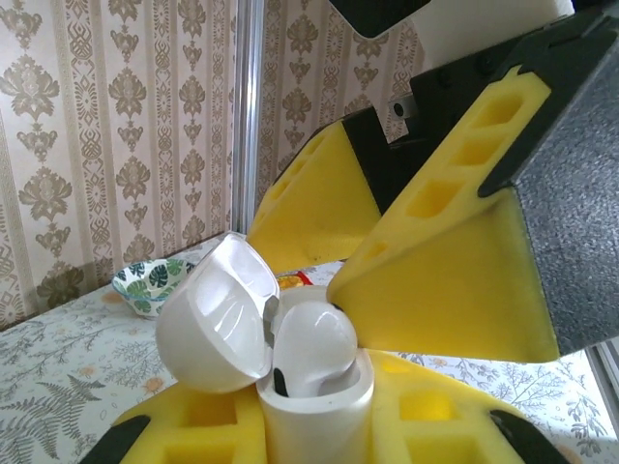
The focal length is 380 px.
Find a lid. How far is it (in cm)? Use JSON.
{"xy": [214, 347], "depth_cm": 5.6}
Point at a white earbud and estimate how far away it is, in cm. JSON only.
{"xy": [314, 348], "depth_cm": 6.7}
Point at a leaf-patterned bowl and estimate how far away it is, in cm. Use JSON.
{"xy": [147, 282], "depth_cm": 56.9}
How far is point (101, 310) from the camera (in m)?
0.536
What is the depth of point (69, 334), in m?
0.480
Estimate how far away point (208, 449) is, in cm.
5.5
